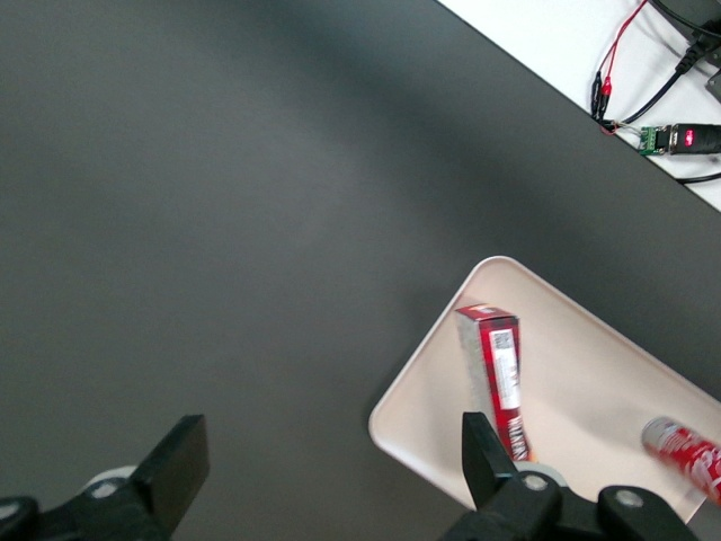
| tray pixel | (586, 372) |
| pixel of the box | (496, 378) |
